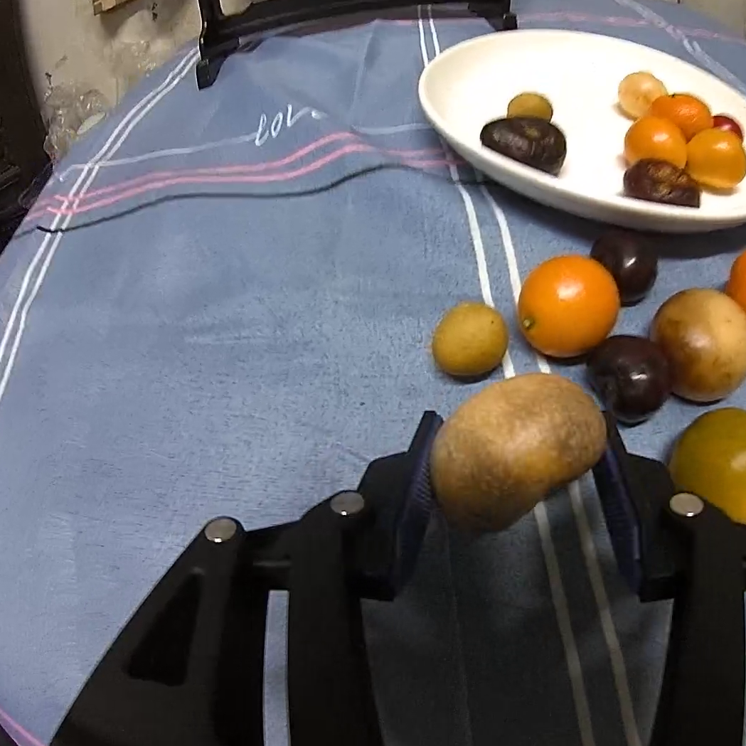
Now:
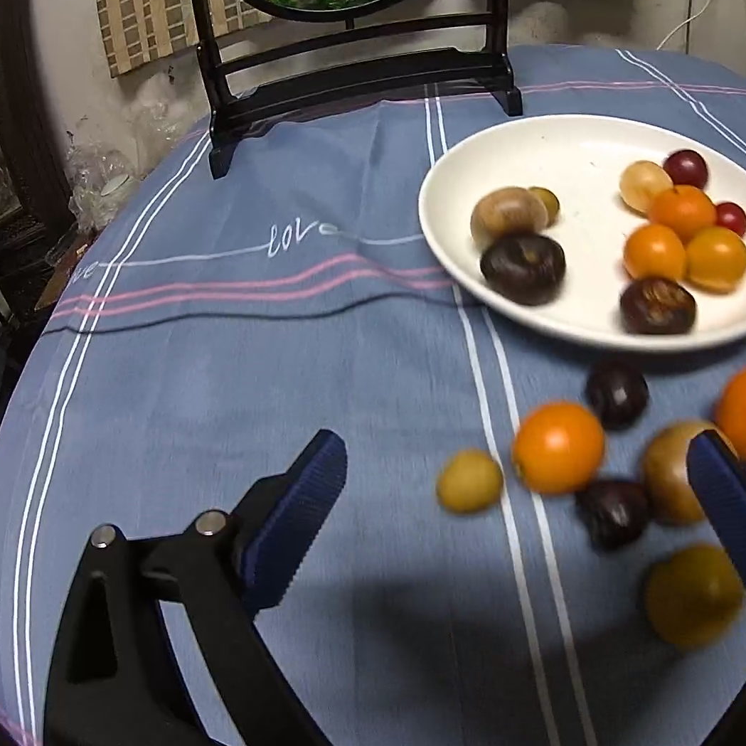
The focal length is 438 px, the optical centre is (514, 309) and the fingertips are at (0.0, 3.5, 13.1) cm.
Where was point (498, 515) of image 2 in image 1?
[500, 378]
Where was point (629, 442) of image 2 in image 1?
[637, 314]
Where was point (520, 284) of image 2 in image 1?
[522, 154]
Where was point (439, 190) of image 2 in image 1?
[438, 79]
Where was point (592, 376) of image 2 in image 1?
[599, 242]
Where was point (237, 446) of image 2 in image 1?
[208, 319]
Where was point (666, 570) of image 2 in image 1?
[696, 431]
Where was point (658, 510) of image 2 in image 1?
[678, 378]
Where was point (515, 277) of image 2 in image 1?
[517, 148]
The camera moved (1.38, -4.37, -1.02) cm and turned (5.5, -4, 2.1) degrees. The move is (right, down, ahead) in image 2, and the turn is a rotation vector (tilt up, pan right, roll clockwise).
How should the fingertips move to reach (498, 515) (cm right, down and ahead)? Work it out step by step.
Same point in image 1: (500, 378)
Lens distortion: too large to triangulate
Depth by eye ≈ 16.7 cm
Right of the camera ≈ -0.6 cm
Down from the camera ≈ 8.5 cm
From the fingertips = (right, down, depth) - fingertips = (-0.6, 8.5, 16.7) - (0.0, 3.5, 13.1) = (-0.6, 5.0, 3.6) cm
Between the fingers? no
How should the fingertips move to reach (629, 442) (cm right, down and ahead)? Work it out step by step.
Same point in image 1: (637, 314)
Lens distortion: too large to triangulate
Depth by eye ≈ 19.1 cm
Right of the camera ≈ 5.3 cm
Down from the camera ≈ 6.2 cm
From the fingertips = (right, down, depth) - fingertips = (5.3, 6.2, 19.1) - (0.0, 3.5, 13.1) = (5.3, 2.7, 6.0) cm
Between the fingers? no
